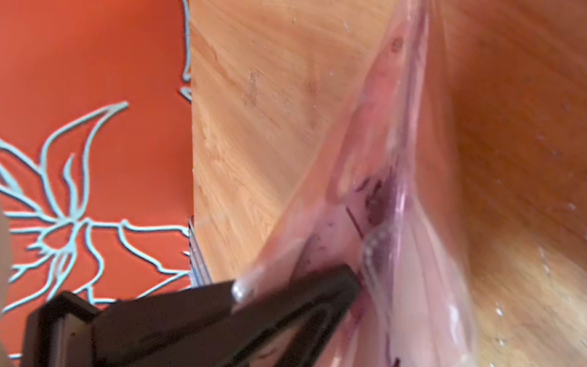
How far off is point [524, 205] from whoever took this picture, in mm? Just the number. 109
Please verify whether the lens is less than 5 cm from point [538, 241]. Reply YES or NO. NO
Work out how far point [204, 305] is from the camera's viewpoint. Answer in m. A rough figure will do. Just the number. 0.14
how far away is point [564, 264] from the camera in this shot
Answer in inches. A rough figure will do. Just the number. 4
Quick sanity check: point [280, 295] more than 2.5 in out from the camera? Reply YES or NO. YES
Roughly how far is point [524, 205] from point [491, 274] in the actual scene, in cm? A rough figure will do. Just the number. 3
